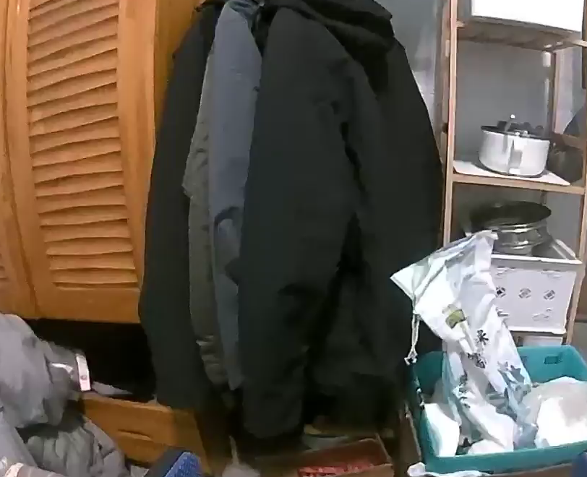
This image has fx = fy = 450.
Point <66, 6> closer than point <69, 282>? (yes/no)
Yes.

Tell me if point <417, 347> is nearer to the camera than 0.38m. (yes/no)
No.

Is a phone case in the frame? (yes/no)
No.

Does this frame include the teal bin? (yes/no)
Yes.

